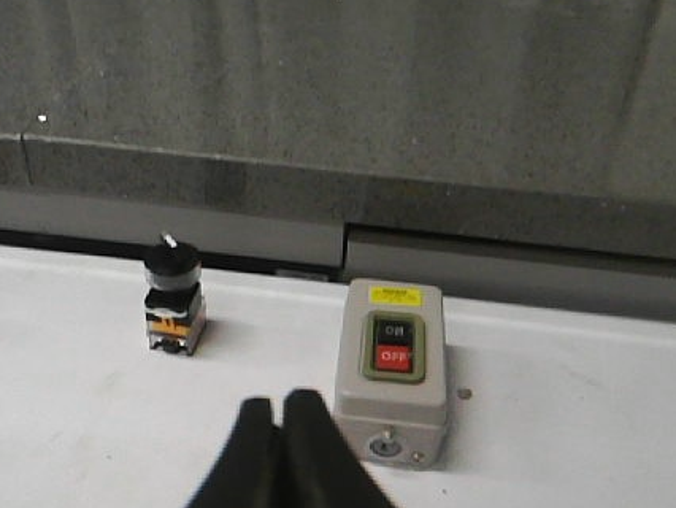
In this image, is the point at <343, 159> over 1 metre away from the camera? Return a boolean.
False
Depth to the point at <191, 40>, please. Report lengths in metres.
0.679 metres.
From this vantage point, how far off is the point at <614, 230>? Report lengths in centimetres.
50.2 centimetres.
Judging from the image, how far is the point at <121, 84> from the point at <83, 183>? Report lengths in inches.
4.2 inches.
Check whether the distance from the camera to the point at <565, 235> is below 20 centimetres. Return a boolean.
False
